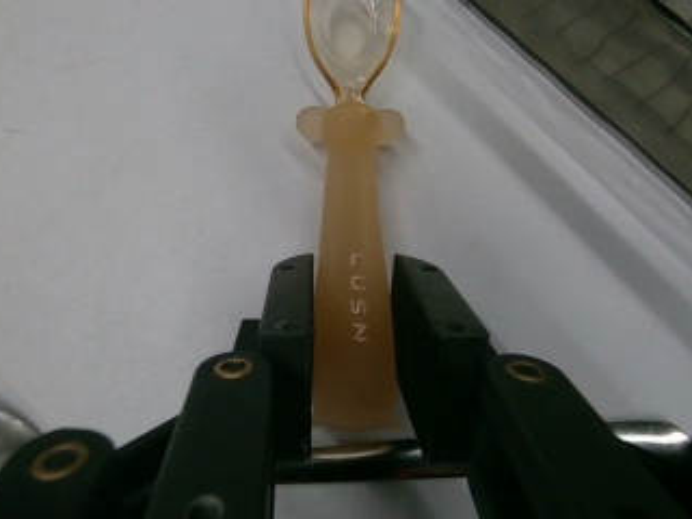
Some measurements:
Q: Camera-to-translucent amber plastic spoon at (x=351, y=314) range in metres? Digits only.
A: 0.087
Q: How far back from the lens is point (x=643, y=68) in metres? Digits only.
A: 0.118
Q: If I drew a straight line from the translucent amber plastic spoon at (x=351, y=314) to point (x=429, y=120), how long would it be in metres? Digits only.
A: 0.070
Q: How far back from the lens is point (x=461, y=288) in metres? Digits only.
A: 0.116
